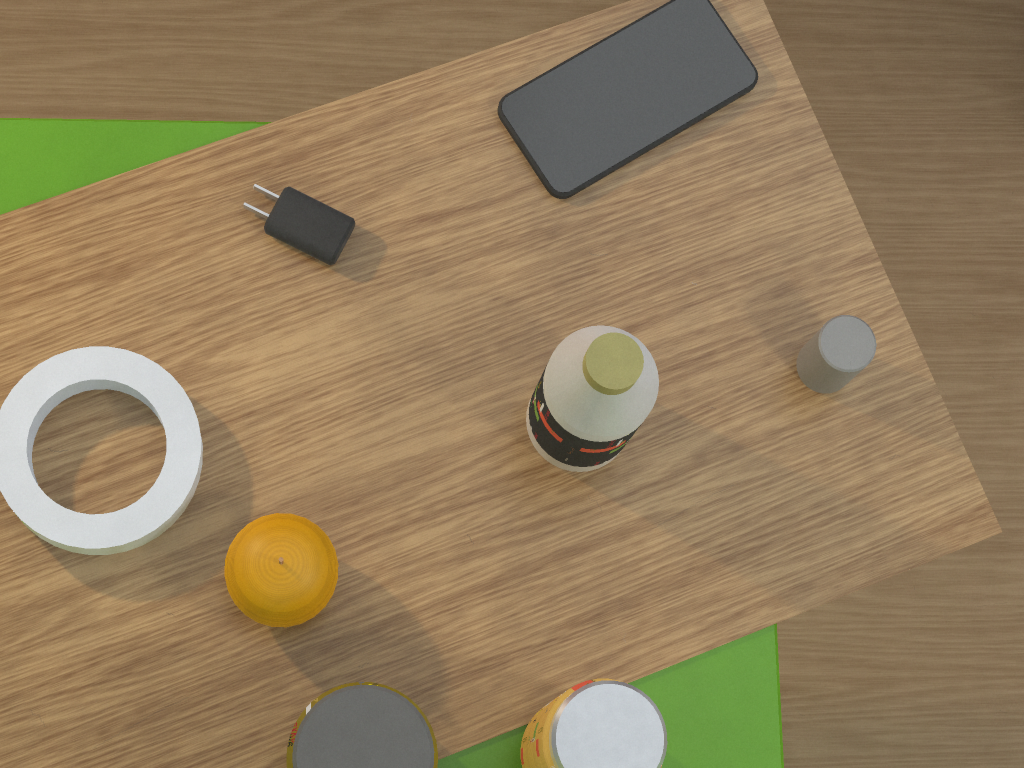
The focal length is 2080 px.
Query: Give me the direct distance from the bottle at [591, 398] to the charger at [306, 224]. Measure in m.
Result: 0.22 m
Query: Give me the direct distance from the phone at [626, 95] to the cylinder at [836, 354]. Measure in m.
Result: 0.21 m
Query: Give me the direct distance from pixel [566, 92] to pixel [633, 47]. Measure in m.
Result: 0.05 m
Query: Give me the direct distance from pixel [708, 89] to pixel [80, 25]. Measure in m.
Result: 0.86 m
